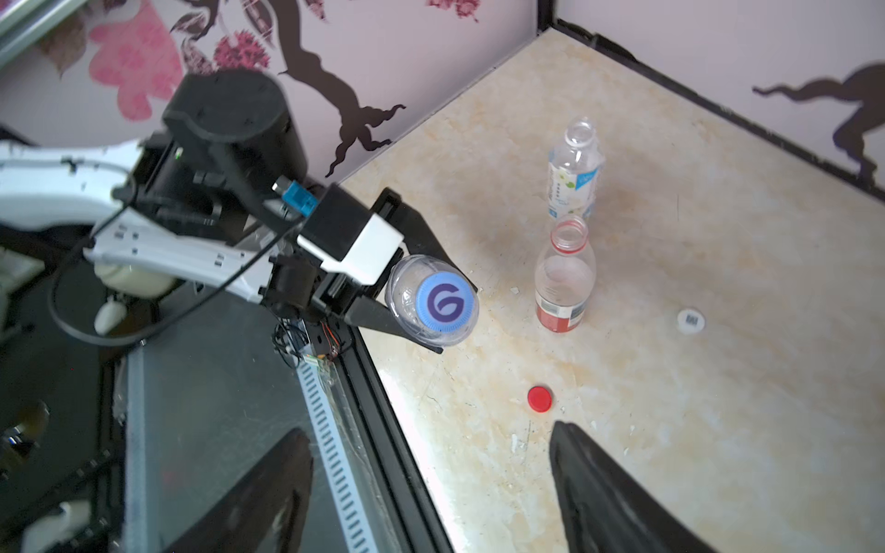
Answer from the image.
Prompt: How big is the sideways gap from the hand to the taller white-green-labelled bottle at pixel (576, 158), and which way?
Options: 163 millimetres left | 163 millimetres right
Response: 163 millimetres right

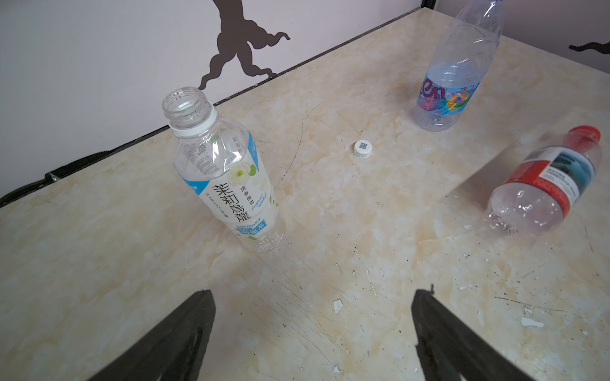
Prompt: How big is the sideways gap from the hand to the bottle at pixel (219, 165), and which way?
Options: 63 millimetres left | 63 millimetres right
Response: 63 millimetres left

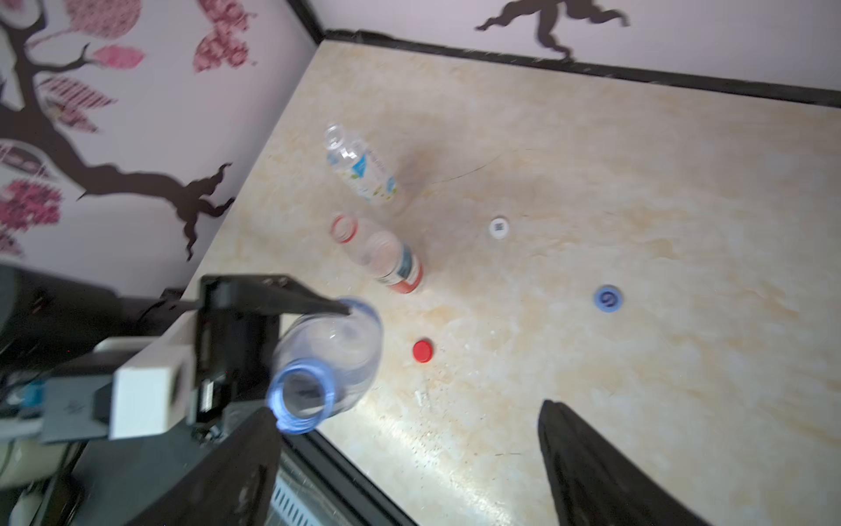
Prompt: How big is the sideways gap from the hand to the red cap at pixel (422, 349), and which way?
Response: 15 millimetres right

